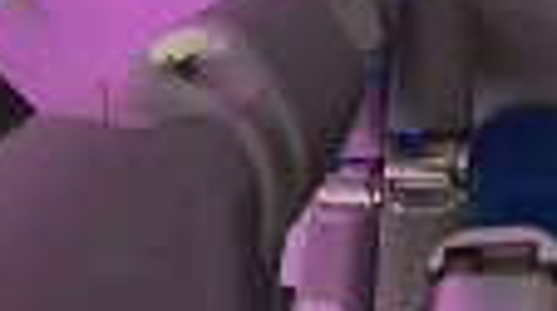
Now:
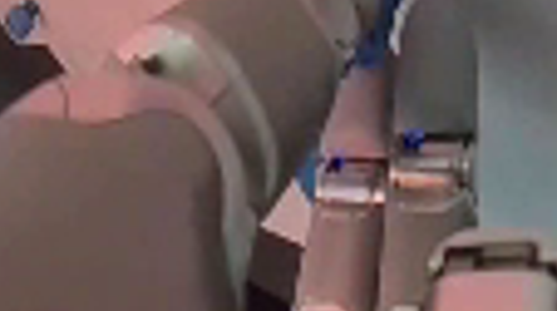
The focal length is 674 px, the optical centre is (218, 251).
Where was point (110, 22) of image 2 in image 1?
hidden
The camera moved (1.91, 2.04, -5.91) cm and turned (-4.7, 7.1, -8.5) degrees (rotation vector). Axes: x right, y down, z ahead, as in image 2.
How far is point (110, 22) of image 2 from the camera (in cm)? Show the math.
Same point in image 1: hidden, so can't triangulate
Estimated depth: about 25.6 cm
